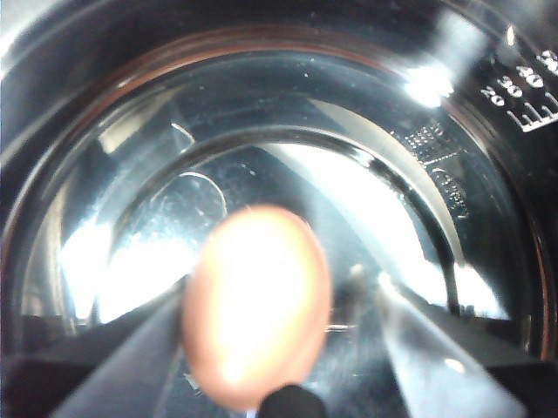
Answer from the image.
Q: What is the distance between the camera and the spot at (363, 192)? Tell me briefly.
A: The camera depth at the spot at (363, 192) is 0.155 meters.
Q: How far is the spot at (315, 279) from where the picture was taken? Answer in a sentence.
A: The distance between the lens and the spot at (315, 279) is 0.106 meters.
Q: What depth would a depth sensor at the camera report for the spot at (432, 37)? Answer in a sentence.
A: From the viewpoint of this photo, the spot at (432, 37) is 0.102 meters away.
Q: What distance is the spot at (419, 179) from the camera at? Answer in a sentence.
A: In camera coordinates, the spot at (419, 179) has a depth of 0.148 meters.
Q: Let me check the distance from the spot at (315, 279) to the spot at (390, 392). Answer in a sentence.
A: Measured in 3D, the distance from the spot at (315, 279) to the spot at (390, 392) is 0.076 meters.
Q: Work out how far the spot at (113, 140) is from the camera's viewpoint. Answer in a sentence.
A: The photo places the spot at (113, 140) at a depth of 0.139 meters.
Q: Could you work out the distance between the spot at (363, 192) and the spot at (432, 37)? Answer in a sentence.
A: The actual distance between the spot at (363, 192) and the spot at (432, 37) is close to 0.066 meters.
Q: By how much does the camera's distance to the spot at (390, 392) exceed its distance to the spot at (82, 404)? Answer in a sentence.
A: From the viewpoint, the spot at (390, 392) is farther than the spot at (82, 404) by approximately 0.087 meters.
